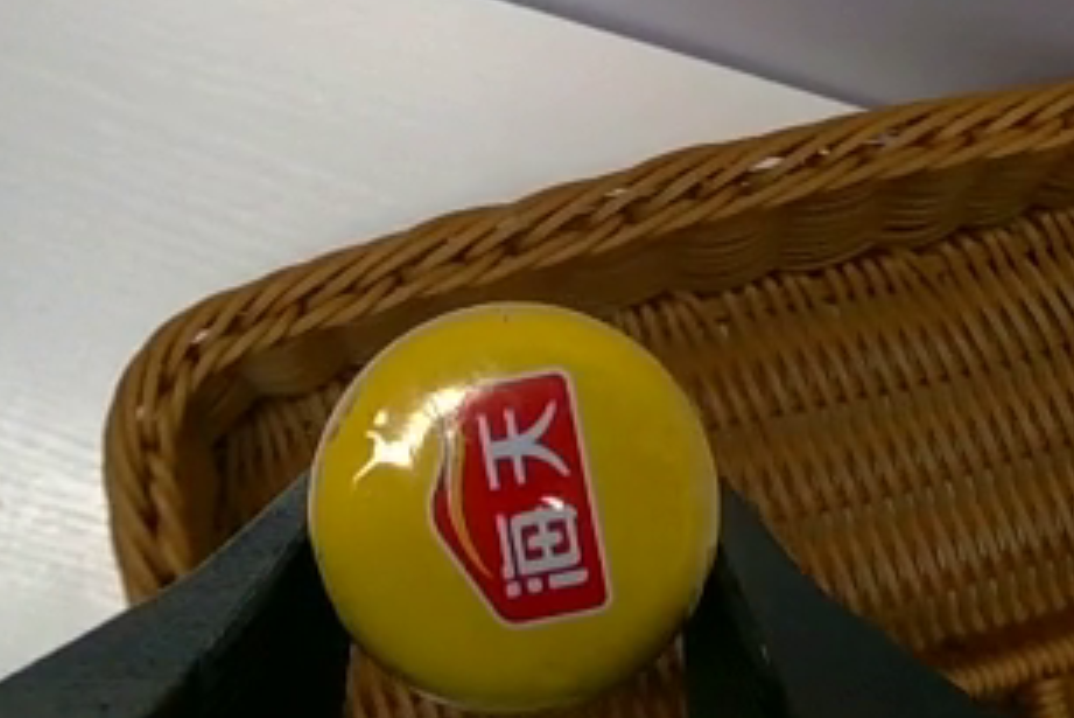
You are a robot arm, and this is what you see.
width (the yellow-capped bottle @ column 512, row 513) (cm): 3.3
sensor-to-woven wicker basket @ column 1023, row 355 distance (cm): 37.4
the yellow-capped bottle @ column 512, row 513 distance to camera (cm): 10.6
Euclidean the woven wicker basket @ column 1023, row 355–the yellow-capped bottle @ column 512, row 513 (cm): 29.7
